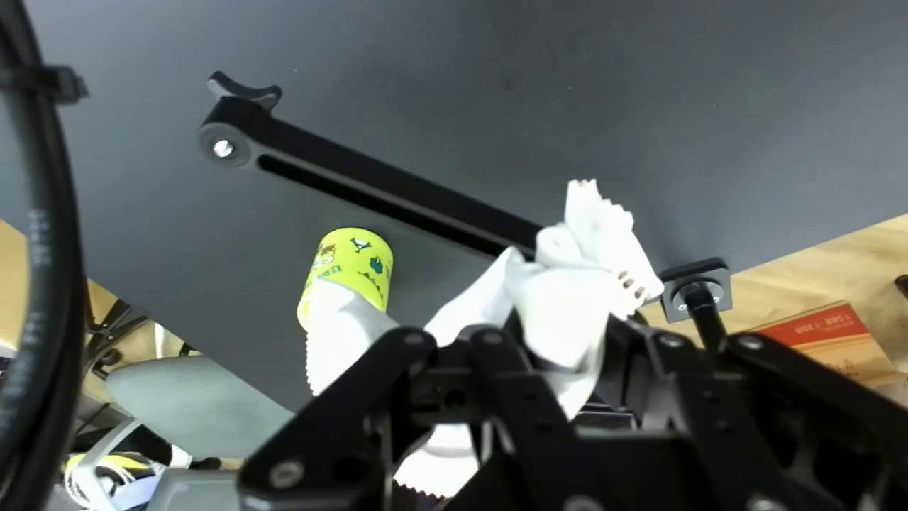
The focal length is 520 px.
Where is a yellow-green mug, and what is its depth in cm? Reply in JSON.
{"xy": [354, 262], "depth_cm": 53.6}
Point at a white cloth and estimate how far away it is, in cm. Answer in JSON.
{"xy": [564, 306], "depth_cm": 14.7}
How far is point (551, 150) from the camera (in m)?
0.507
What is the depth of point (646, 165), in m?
0.519
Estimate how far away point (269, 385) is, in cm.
79.2
